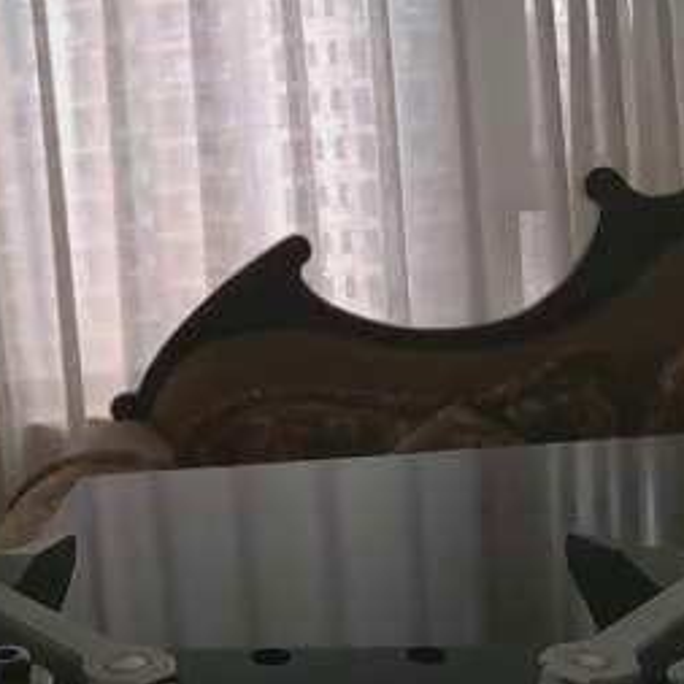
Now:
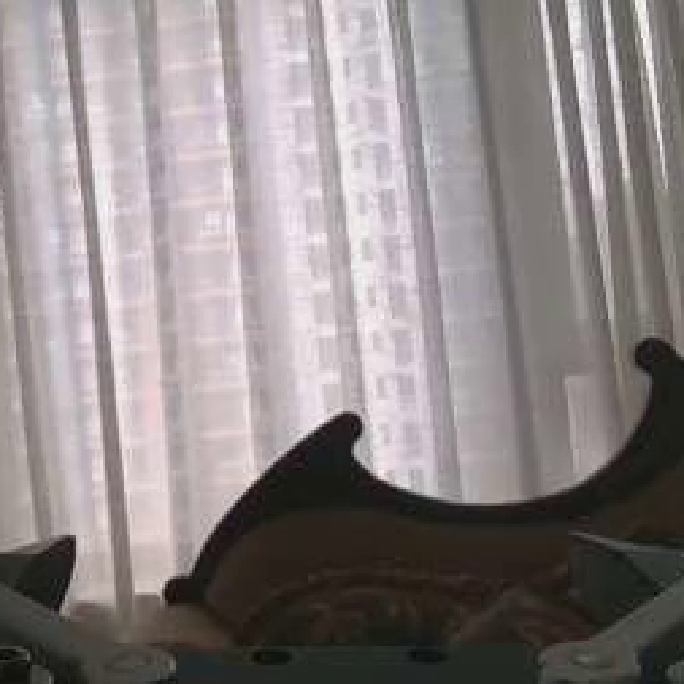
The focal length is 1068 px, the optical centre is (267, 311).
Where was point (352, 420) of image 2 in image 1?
[301, 243]
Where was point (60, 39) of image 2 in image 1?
out of view
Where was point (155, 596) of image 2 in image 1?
[104, 416]
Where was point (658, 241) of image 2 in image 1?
[619, 75]
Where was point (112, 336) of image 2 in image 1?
[65, 161]
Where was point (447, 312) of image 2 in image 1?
[403, 141]
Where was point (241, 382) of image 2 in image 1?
[194, 208]
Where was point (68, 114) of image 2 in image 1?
out of view
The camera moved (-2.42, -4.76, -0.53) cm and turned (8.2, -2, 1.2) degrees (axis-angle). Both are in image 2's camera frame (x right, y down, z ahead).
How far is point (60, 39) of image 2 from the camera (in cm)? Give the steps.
In image 1: out of view, so can't triangulate
Depth ~ 248.1 cm
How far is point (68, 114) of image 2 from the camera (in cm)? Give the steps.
In image 1: out of view, so can't triangulate
Depth ~ 247.2 cm
